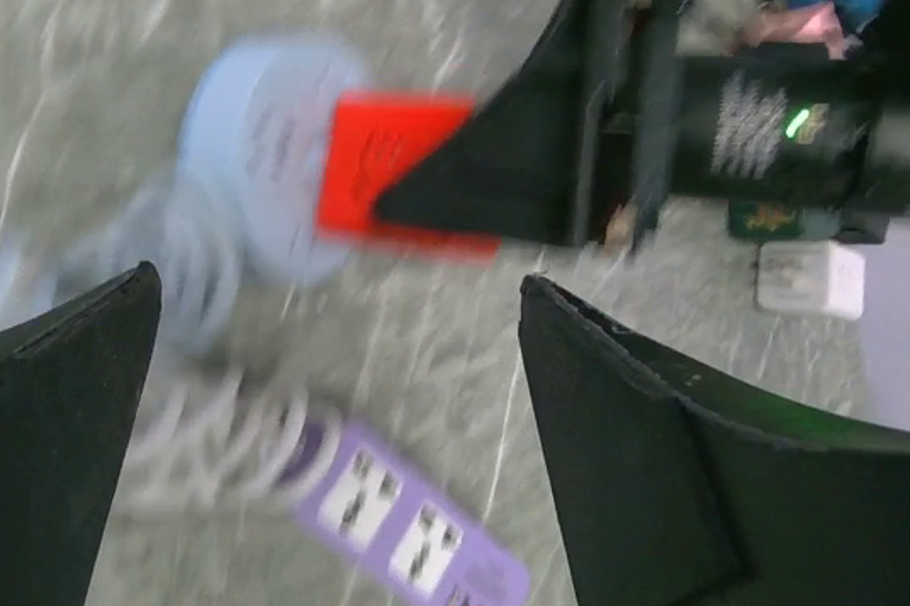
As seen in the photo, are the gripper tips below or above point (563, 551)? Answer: Above
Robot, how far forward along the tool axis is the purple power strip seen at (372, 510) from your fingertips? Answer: 0.4 inches
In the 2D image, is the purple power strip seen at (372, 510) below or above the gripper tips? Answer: Below
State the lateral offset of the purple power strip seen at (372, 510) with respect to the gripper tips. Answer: Right 0.4 inches
